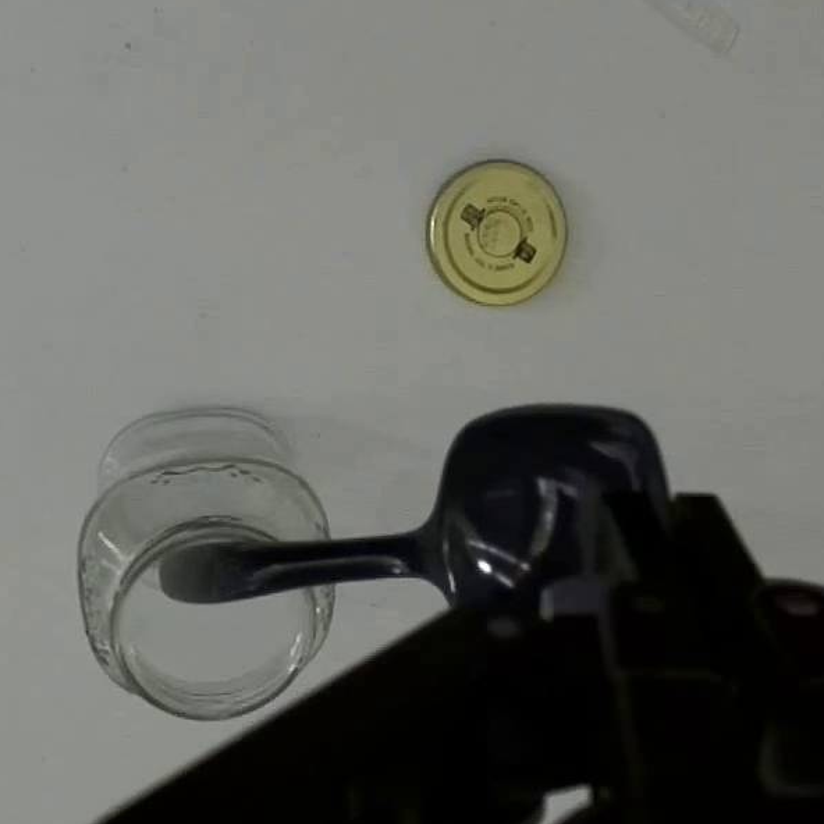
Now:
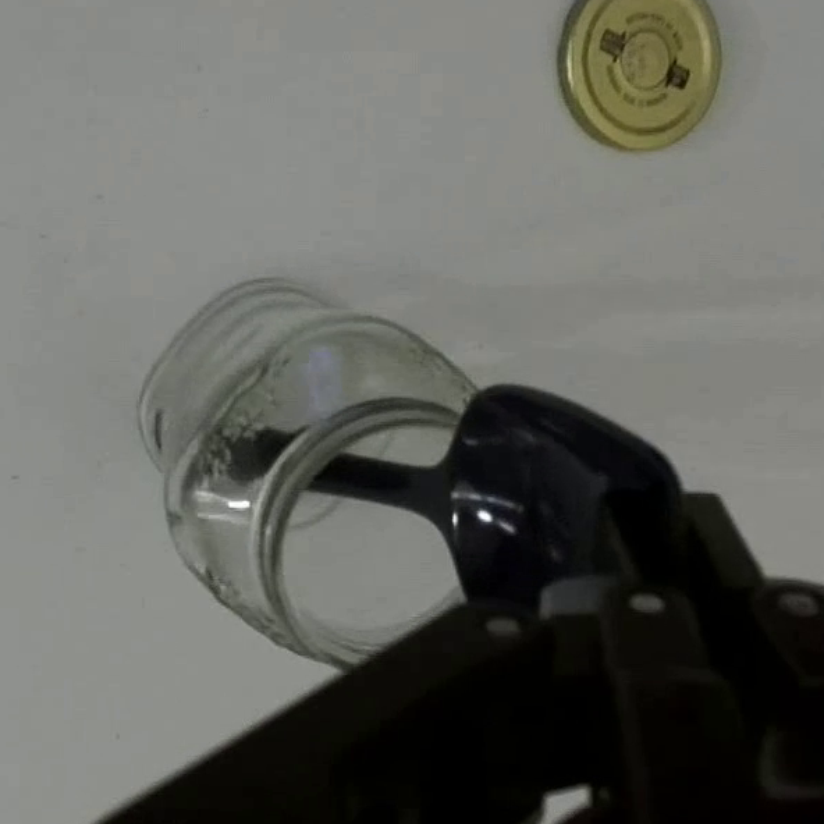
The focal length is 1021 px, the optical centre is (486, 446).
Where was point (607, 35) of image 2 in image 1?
[468, 208]
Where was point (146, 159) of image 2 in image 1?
[67, 229]
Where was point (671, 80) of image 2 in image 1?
[520, 253]
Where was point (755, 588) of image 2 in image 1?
on the gripper
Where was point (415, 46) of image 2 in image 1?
[307, 186]
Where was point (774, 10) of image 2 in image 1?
[623, 215]
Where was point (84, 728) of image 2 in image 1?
out of view
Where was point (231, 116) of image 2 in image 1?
[144, 210]
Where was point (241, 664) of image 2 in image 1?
[56, 656]
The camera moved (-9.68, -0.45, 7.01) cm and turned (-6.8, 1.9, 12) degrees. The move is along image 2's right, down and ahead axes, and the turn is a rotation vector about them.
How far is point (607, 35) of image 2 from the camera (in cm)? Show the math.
Match in image 1: (468, 208)
Lens distortion: small
With the camera's turn undone = (468, 208) rotated by (6.8, -1.9, -12) degrees = (369, 89)
Disparity in x = 369 - 607 = -238 px
Pixels from centre = 369 - 486 = -117 px
Depth = (focal length * move right - pixels from centre * move ahead) / disparity = (1021 * (-9.68) - (-117) * 7.01) / (-238) = (-9883.28 - (-820.17)) / (-238) = -9063.11 / (-238) = 38.1 cm
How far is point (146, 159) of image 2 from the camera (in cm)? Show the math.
Match in image 1: (67, 229)
Lens distortion: small
With the camera's turn undone = (67, 229) rotated by (6.8, -1.9, -12) degrees = (-36, 196)
Disparity in x = -36 - 146 = -182 px
Pixels from centre = -36 - 486 = -522 px
Depth = (focal length * move right - pixels from centre * move ahead) / disparity = (1021 * (-9.68) - (-522) * 7.01) / (-182) = (-9883.28 - (-3659.22)) / (-182) = -6224.06 / (-182) = 34.2 cm
